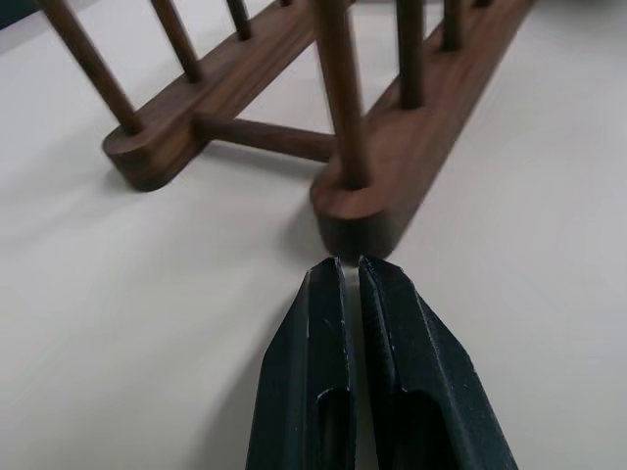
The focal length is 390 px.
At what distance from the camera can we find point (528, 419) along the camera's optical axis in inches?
3.14

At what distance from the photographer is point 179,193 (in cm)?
15.6

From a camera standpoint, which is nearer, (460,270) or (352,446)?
(352,446)

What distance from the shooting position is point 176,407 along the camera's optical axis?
0.095 m

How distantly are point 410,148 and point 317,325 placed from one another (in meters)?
0.064

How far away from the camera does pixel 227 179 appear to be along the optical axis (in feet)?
0.508

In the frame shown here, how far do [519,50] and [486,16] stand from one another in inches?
1.08

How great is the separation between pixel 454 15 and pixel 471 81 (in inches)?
1.02

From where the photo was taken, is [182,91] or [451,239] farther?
[182,91]

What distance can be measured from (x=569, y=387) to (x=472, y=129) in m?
0.097

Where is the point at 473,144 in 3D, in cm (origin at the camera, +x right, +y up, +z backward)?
(5.9, 3.3, -14.0)

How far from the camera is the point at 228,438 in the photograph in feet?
0.290

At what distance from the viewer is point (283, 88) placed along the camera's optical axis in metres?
0.201

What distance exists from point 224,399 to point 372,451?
3.9 cm

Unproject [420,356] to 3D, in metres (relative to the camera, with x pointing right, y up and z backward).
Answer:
(0.018, -0.020, -0.063)

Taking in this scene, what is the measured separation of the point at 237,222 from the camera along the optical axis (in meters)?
0.135

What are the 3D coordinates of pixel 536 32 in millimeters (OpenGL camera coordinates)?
(105, 96, -180)

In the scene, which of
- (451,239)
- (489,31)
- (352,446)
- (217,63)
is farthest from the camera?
(217,63)

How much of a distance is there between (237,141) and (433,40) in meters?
0.086

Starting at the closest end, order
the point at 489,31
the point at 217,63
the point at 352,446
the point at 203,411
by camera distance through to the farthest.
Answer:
1. the point at 352,446
2. the point at 203,411
3. the point at 489,31
4. the point at 217,63

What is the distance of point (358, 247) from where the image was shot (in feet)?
0.347

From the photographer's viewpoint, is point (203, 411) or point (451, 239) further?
point (451, 239)

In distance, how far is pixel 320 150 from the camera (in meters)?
0.129
